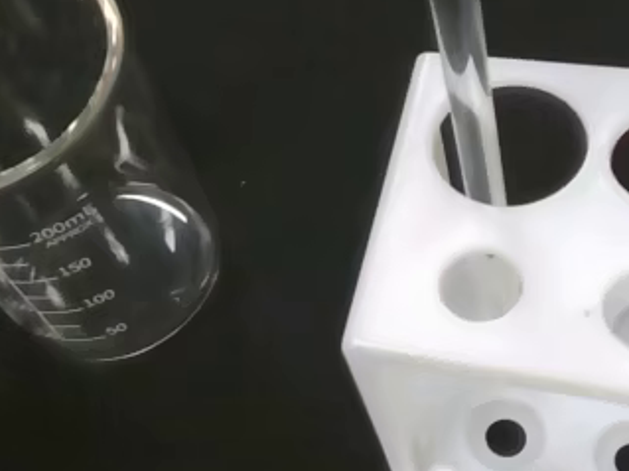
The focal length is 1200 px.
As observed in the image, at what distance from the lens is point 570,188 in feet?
0.78

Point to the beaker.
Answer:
(26,178)

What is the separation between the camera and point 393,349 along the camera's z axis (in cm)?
22.5

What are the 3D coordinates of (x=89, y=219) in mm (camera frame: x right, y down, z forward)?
(-52, -4, 279)

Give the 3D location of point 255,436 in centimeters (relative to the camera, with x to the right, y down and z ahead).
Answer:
(-1.6, 5.3, 32.1)

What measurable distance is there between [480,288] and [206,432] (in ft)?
0.37

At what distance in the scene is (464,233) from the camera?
0.23m

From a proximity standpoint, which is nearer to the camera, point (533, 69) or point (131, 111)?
point (533, 69)

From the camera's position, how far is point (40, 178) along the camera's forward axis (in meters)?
0.26

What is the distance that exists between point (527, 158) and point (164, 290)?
0.11 metres

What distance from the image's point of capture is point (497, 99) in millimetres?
257

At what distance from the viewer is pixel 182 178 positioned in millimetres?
313

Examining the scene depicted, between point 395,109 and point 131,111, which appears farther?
point 395,109

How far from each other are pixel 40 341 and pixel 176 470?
56 mm

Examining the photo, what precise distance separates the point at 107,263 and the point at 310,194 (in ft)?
0.26

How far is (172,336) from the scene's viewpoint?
1.114 feet

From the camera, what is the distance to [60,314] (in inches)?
12.22

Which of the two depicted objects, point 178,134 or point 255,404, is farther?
point 178,134
